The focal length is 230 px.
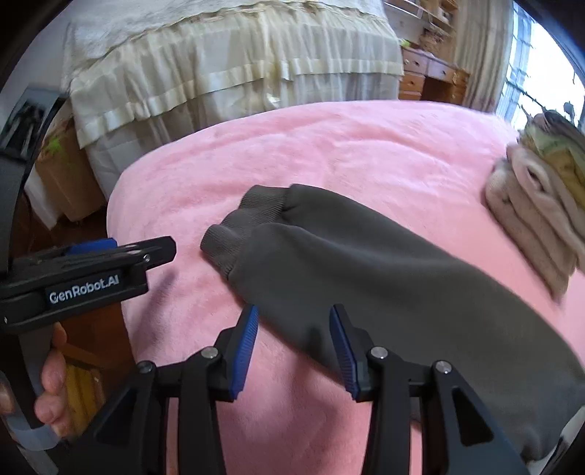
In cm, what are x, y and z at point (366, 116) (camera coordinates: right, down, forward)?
(13.1, -23.9, 33.3)

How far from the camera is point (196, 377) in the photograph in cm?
6.1

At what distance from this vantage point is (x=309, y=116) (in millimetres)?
319

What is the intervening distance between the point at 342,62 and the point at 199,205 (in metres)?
0.921

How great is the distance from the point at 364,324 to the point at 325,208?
4.11 inches

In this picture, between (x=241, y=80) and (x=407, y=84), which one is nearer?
(x=241, y=80)

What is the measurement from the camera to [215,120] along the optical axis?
2.074 ft

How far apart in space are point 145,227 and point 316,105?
341 millimetres

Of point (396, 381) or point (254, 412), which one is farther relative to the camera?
point (254, 412)

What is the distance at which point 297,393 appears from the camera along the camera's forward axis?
0.129 meters

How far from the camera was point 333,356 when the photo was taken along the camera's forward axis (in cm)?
13.4

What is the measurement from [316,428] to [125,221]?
29.6 cm

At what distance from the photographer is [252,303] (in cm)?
15.8

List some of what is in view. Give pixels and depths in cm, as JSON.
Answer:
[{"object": "pink fleece blanket", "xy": [329, 154], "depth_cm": 26.8}]

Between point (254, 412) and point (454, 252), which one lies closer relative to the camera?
point (254, 412)

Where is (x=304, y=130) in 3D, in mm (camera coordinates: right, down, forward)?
(17, -177, 296)

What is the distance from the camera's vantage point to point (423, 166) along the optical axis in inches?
10.73

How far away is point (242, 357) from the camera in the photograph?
82mm
